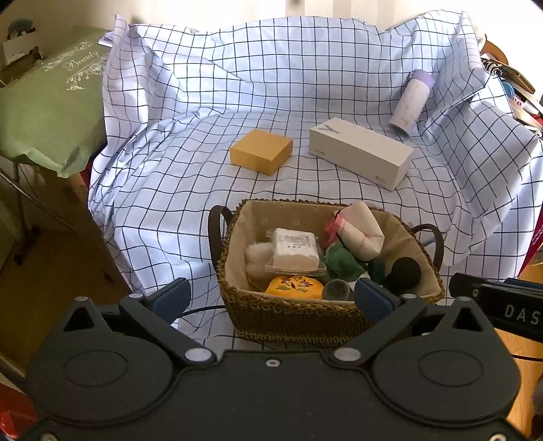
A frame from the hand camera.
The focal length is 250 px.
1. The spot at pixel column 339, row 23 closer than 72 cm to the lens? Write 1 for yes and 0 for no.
1
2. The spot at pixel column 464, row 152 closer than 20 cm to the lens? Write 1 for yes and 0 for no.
0
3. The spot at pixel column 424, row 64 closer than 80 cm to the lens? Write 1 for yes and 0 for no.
1
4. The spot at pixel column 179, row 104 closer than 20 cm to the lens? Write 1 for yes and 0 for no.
0
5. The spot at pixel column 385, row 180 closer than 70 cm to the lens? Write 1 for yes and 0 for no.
1
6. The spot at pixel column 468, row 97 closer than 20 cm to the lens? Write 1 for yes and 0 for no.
0
